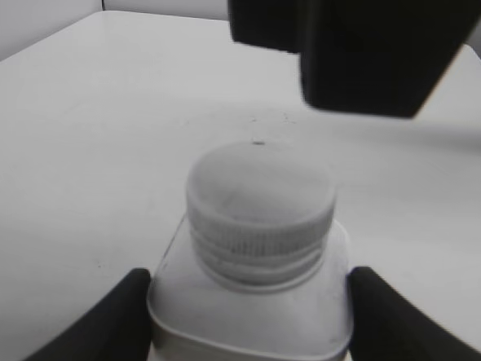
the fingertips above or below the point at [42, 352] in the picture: above
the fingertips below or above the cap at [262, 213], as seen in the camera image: below
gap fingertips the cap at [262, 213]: 4 cm
